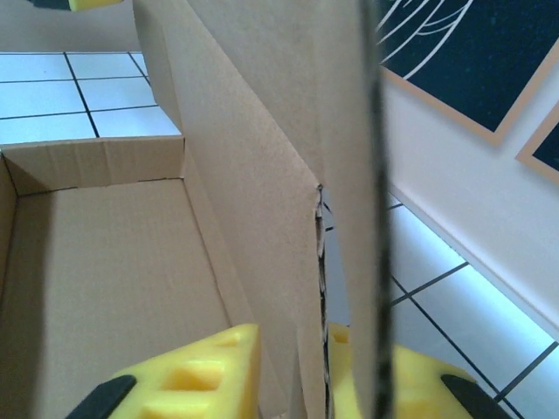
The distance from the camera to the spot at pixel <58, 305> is 25 cm.
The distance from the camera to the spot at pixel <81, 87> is 49 cm.
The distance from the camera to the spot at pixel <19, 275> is 26 cm.
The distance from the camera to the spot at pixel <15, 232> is 29 cm.
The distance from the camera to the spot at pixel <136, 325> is 25 cm.
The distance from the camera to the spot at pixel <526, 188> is 34 cm.
